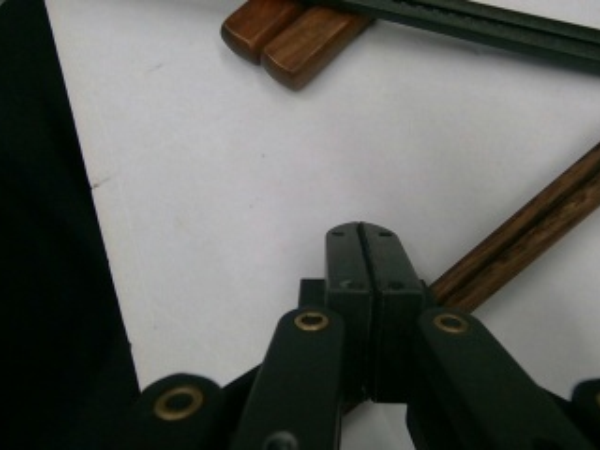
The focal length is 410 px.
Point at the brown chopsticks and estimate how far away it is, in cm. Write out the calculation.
Position in the image: (574, 201)
Endpoints: (570, 169), (599, 203)
Size in pixels = √((599 − 570)² + (203 − 169)²) = 45 px
Real size ≈ 1.2 cm
Depth = focal length × real size ÷ size in pixels = 410 × 1.2 ÷ 45 = 10.9 cm
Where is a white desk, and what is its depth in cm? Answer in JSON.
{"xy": [229, 188], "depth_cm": 12.2}
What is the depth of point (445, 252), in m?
0.11
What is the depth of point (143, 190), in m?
0.12
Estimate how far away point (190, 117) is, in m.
0.13
